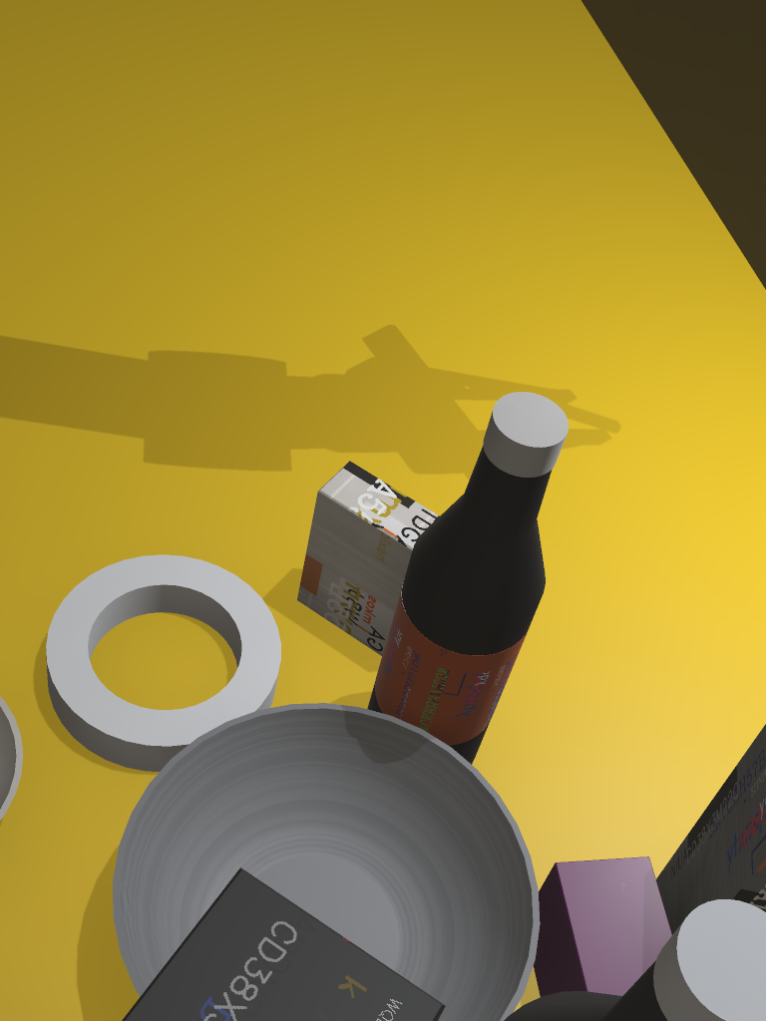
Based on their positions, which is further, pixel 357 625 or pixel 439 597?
pixel 357 625

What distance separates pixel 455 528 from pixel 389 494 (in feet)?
0.389

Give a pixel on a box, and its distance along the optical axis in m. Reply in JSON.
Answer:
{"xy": [360, 553], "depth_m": 0.670}

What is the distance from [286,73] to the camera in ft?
3.522

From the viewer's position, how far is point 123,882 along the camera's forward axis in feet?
1.813

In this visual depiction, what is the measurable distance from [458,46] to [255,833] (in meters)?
0.769

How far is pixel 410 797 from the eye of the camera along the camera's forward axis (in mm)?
629

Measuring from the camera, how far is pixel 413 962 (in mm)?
598

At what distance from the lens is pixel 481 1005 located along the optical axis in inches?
22.05

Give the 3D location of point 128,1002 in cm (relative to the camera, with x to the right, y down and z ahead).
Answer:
(-10.9, 21.1, 57.1)

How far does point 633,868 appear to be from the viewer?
586 millimetres

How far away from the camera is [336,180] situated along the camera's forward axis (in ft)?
3.242

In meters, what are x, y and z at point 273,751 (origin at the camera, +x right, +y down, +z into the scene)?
(-0.051, 0.113, 0.623)

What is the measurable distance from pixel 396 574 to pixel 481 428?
0.204 m

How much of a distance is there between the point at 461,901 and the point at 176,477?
301 millimetres

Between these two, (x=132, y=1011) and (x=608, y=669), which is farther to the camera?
(x=608, y=669)

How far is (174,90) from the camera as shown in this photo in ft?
3.384

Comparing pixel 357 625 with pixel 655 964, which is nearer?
pixel 655 964
